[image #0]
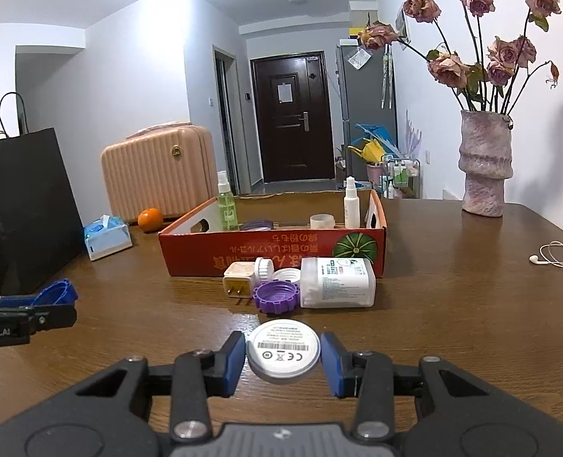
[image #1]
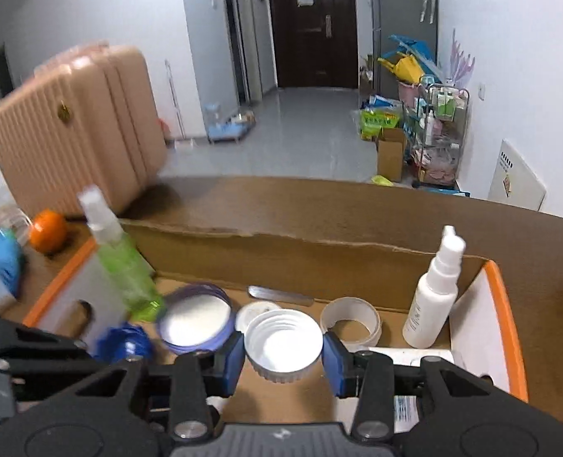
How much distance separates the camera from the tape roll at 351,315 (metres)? 0.23
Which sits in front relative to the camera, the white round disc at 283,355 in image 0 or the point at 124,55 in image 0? white round disc at 283,355 in image 0
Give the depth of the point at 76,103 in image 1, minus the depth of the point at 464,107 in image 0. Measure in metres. -0.85
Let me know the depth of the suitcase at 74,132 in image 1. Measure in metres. 0.31
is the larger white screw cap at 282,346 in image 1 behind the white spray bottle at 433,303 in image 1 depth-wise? No.
